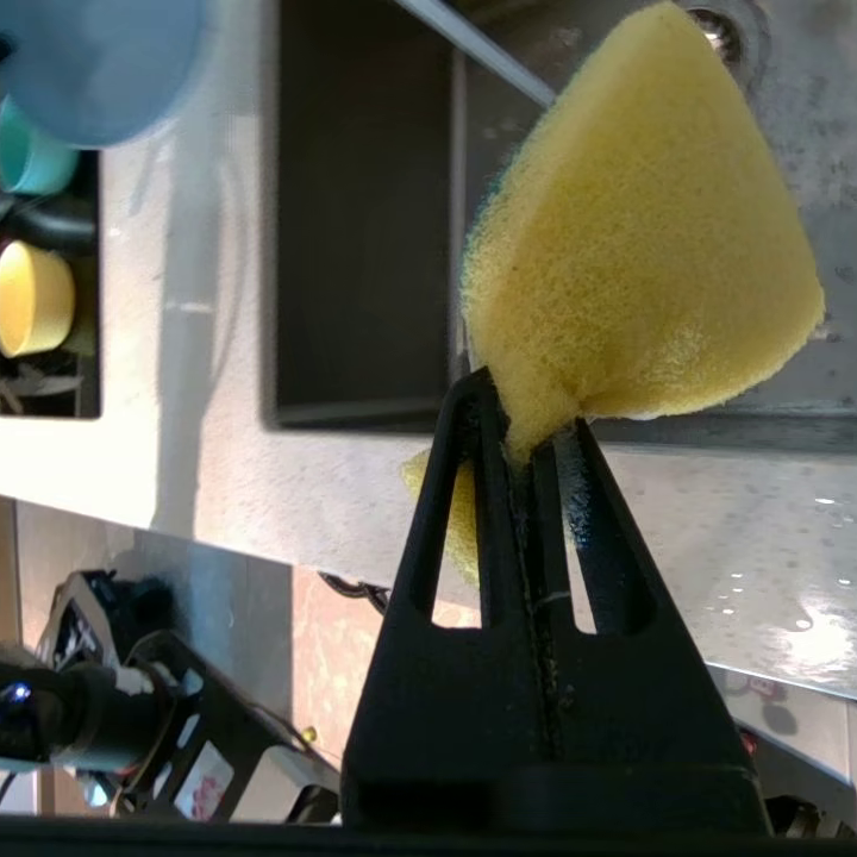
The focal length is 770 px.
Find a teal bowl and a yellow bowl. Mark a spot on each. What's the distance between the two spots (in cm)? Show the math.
Teal bowl: at (35, 158), depth ≈ 78.6 cm
Yellow bowl: at (35, 283), depth ≈ 82.5 cm
Gap across the image ≈ 12.4 cm
Depth gap = 82.5 − 78.6 = 3.9 cm
Total distance = √(gap across the image² + depth gap²) = √(12.4² + 3.9²) = 13.0 cm
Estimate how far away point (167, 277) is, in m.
0.724
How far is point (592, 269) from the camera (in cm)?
10.9
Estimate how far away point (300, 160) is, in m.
0.607
